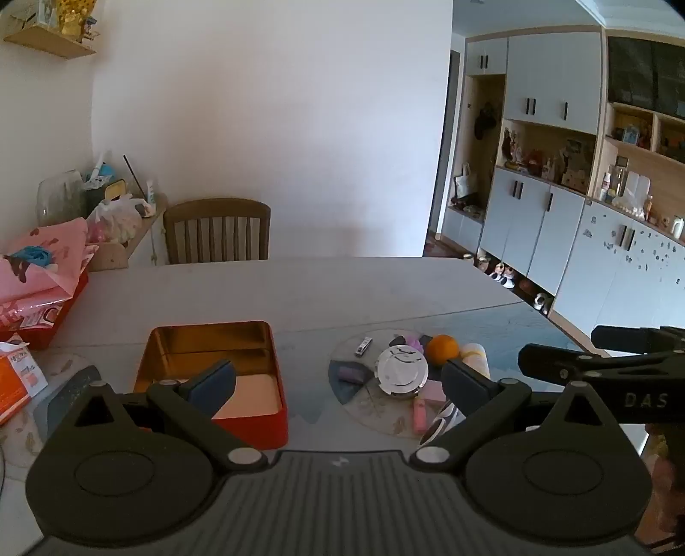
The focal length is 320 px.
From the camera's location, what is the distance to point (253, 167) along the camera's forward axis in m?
1.26

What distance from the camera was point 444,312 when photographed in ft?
2.13

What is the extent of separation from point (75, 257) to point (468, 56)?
3549mm

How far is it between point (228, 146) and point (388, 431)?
1.23 meters

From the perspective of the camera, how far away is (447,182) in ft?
10.38

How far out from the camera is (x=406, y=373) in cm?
41.6

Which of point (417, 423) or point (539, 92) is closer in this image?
point (417, 423)

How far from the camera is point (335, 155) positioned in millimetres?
1347

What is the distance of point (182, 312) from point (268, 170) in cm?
90.9

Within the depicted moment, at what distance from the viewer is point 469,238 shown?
299.5cm

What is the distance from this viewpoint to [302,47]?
3.498ft

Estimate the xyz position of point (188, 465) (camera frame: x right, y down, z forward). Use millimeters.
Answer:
(-31, 37, 52)

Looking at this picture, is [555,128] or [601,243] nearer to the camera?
[601,243]

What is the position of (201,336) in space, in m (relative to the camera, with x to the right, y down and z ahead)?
(-0.208, 0.078, 0.447)

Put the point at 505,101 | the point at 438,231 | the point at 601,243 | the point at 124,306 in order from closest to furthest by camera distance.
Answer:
the point at 124,306
the point at 601,243
the point at 505,101
the point at 438,231

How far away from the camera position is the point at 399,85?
126.1 cm

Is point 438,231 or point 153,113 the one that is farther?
point 438,231

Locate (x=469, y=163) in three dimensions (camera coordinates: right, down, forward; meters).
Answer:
(1.401, -1.309, 3.073)

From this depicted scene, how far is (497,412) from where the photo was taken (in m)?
0.07

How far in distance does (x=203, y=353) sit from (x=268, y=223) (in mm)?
903

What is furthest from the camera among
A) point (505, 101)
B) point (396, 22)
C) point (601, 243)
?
point (505, 101)

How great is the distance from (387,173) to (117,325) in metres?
1.31

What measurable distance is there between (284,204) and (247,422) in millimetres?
1200
